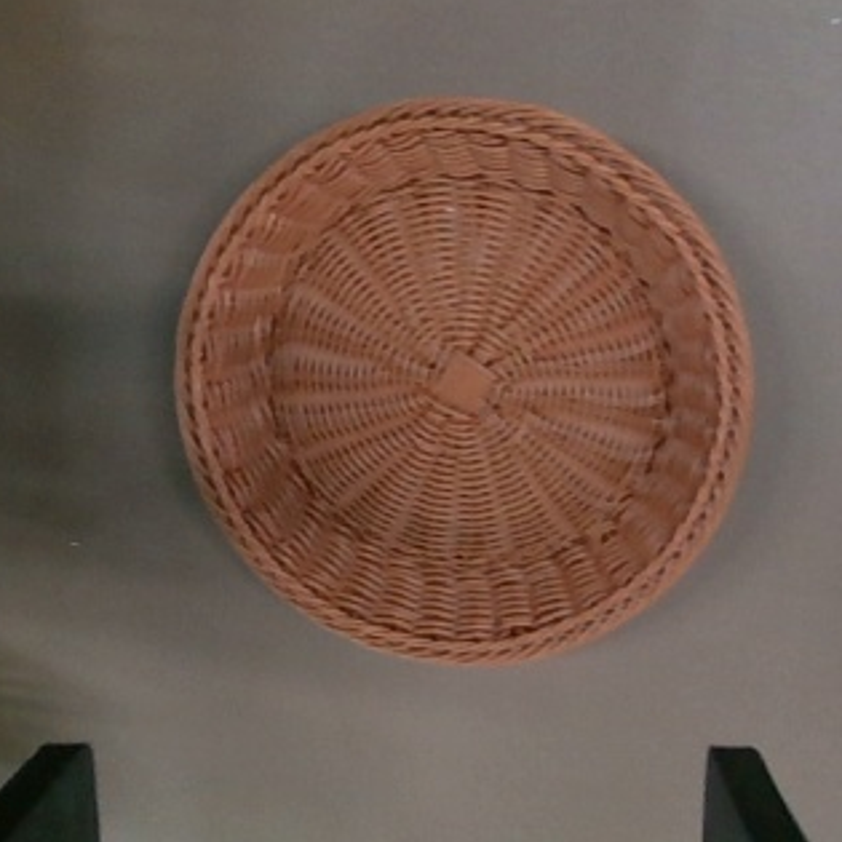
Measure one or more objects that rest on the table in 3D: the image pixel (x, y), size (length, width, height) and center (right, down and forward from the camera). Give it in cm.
round brown wicker basket: [461, 380]; [28.5, 28.2, 5.9]; [2.1, -1.8, 55.2] cm

